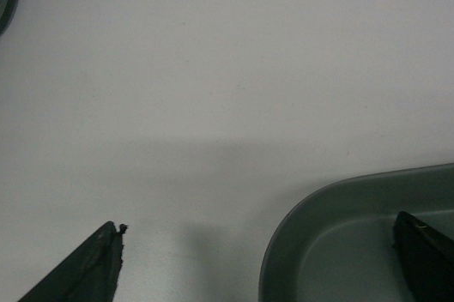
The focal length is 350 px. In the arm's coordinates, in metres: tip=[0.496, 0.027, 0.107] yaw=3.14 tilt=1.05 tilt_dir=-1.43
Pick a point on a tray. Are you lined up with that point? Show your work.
Tray: pixel (345, 256)
Spot straight below the gripper: (262, 244)
Error right in the image ~ 0.025 m
Error up in the image ~ -0.006 m
Image right, in the arm's axes = (cos(yaw), sin(yaw)) = (cos(3.14), sin(3.14)) = (-1.000, 0.002)
Image up, in the arm's axes = (-sin(yaw), cos(yaw)) = (-0.002, -1.000)
Move = error right * image right + error up * image up = 0.025 * (-1.000, 0.002) + (-0.006) * (-0.002, -1.000) = (-0.025, 0.006) m
Target = tip + move = (0.496, 0.027) + (-0.025, 0.006) = (0.471, 0.033) m
Length of the move = sqrt((-0.025)**2 + 0.006**2) = 0.026 m
Lined up (within 0.02 m)? 0.026 >= 0.02, so no
